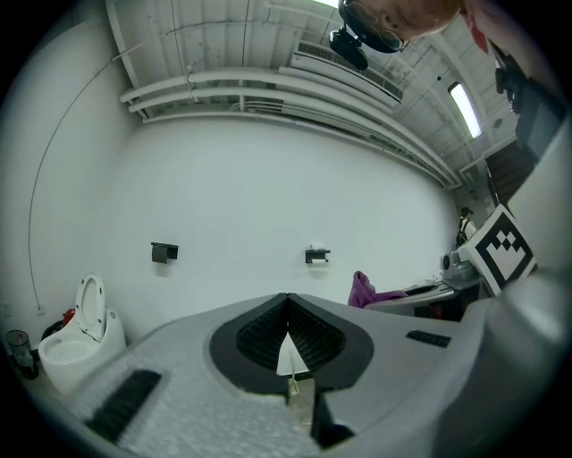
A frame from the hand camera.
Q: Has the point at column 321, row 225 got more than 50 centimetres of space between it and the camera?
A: yes
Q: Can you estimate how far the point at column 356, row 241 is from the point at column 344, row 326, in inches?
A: 50.2 inches
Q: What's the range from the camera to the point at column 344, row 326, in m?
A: 0.053 metres
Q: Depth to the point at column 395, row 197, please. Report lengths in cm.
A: 146.9 centimetres
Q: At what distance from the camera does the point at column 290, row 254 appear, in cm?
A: 101.0 centimetres
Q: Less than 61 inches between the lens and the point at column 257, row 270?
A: yes
